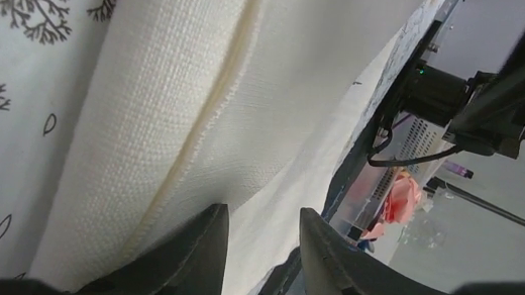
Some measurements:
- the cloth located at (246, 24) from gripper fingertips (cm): 8.5
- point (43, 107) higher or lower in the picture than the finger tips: higher
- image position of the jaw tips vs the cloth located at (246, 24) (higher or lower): lower
